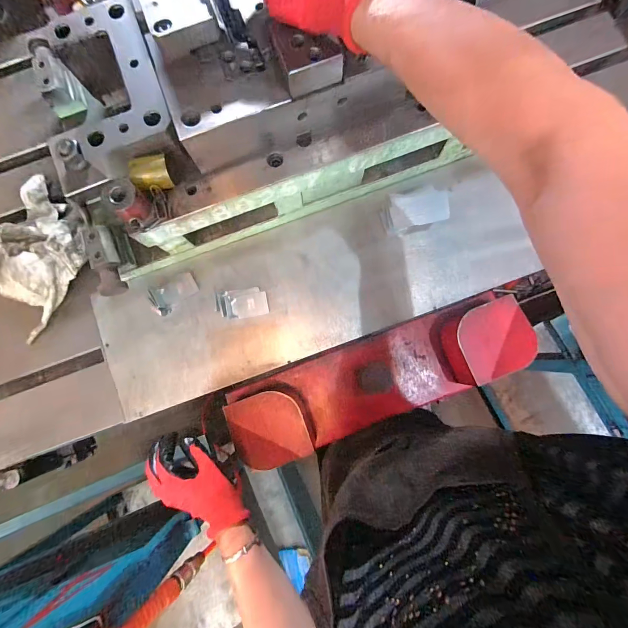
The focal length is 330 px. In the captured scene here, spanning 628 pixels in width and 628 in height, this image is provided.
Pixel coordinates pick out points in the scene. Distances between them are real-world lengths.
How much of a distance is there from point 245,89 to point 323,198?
0.625ft

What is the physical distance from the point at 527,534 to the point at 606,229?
178 millimetres

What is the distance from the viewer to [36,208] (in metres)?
0.529

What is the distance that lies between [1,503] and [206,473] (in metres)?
1.504

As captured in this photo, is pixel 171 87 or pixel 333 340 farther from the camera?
pixel 333 340

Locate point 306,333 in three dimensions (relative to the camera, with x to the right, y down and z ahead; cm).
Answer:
(-1.2, 3.2, 53.0)

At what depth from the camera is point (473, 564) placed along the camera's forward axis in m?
0.194

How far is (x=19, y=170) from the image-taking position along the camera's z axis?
639 millimetres

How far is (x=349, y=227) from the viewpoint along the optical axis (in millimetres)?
554

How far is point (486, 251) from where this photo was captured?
543mm

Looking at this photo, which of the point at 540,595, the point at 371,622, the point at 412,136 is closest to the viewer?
the point at 540,595

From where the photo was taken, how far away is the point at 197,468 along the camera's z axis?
16.74 inches

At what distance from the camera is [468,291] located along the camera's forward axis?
0.533 metres

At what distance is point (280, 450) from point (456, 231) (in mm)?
464

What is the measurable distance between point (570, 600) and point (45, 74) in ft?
2.655

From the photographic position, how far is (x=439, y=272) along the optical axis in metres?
0.543

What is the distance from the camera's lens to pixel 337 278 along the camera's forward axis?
21.33 inches

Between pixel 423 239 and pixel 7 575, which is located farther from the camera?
pixel 7 575

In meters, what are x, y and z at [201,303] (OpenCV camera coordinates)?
(-0.185, -0.017, 0.537)

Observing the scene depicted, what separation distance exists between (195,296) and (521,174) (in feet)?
1.514

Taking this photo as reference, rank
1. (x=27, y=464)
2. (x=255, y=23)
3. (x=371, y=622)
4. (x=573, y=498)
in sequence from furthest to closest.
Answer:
(x=27, y=464), (x=255, y=23), (x=371, y=622), (x=573, y=498)

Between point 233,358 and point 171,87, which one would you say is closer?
point 171,87

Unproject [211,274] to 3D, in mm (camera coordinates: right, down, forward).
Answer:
(-169, -65, 541)
